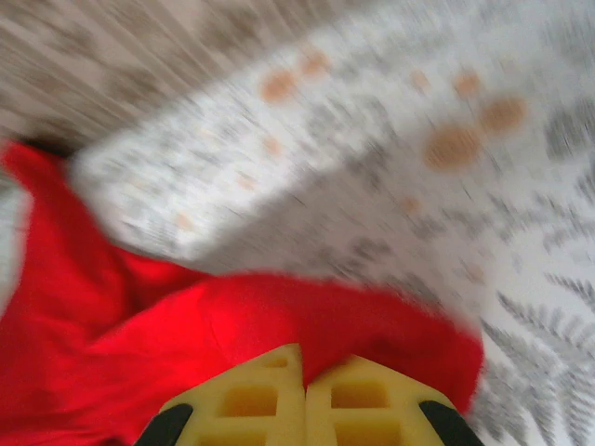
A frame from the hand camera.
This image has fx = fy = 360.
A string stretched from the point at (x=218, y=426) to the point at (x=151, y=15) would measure 15.9 inches.
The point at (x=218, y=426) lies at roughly 2.3 inches from the camera.
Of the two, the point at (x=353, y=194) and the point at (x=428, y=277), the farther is the point at (x=353, y=194).
